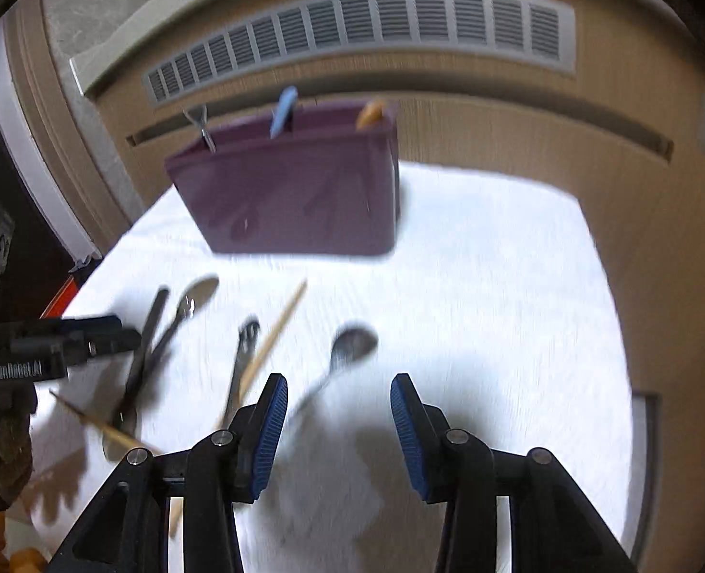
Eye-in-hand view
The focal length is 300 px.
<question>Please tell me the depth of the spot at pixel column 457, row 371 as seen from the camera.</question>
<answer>15 centimetres</answer>
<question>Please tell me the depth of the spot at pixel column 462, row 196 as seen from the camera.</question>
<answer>27 centimetres</answer>
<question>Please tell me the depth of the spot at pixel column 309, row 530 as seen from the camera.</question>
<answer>10 centimetres</answer>
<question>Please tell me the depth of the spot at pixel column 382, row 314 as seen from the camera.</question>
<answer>19 centimetres</answer>
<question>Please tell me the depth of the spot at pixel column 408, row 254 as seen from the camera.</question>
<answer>22 centimetres</answer>
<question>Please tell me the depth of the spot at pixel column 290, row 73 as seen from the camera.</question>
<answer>28 centimetres</answer>
